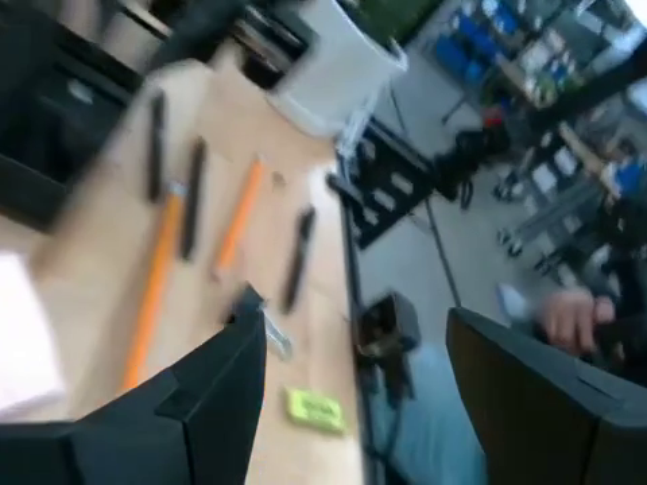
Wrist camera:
- which nearer the spot at pixel (310, 462) or the spot at pixel (263, 376): The spot at pixel (263, 376).
- camera range to the spot at pixel (181, 189): 332 mm.
- measured depth of the spot at pixel (210, 453): 67 mm.
- viewer distance to the spot at pixel (430, 116): 4951 mm.
- the spot at pixel (473, 324)-the spot at pixel (483, 205) closer to camera: The spot at pixel (473, 324).
